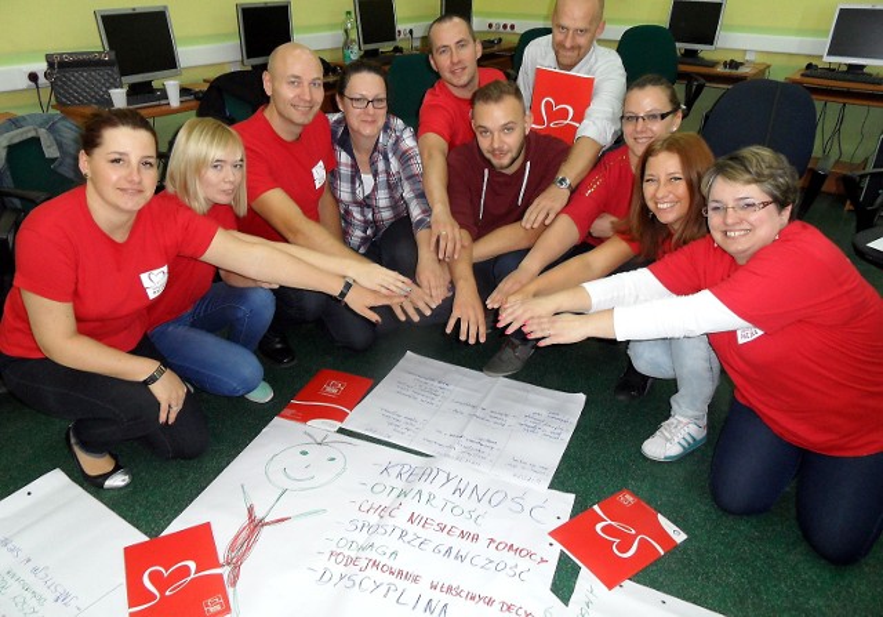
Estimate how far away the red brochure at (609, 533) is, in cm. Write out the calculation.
Edges: (550, 533), (685, 538)
Actual size ~ 34.3 cm
Apparent size = sqrt((685 - 550)**2 + (538 - 533)**2) = 135 px
Focal length ~ 590 px
Distance from the camera = focal length * actual size / apparent size = 590 * 34.3 / 135 = 149.9 cm
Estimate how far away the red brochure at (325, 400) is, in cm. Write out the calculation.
Edges: (278, 415), (372, 381)
Actual size ~ 33.7 cm
Apparent size = sqrt((372 - 278)**2 + (415 - 381)**2) = 100 px
Distance from the camera = focal length * actual size / apparent size = 590 * 33.7 / 100 = 198.8 cm
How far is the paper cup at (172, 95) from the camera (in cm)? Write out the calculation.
Edges: (170, 79), (177, 107)
Actual size ~ 16.5 cm
Apparent size = sqrt((177 - 170)**2 + (107 - 79)**2) = 29 px
Distance from the camera = focal length * actual size / apparent size = 590 * 16.5 / 29 = 335.7 cm
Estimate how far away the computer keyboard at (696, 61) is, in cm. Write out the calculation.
Edges: (678, 63), (717, 62)
Actual size ~ 30.8 cm
Apparent size = sqrt((717 - 678)**2 + (63 - 62)**2) = 39 px
Distance from the camera = focal length * actual size / apparent size = 590 * 30.8 / 39 = 465.9 cm
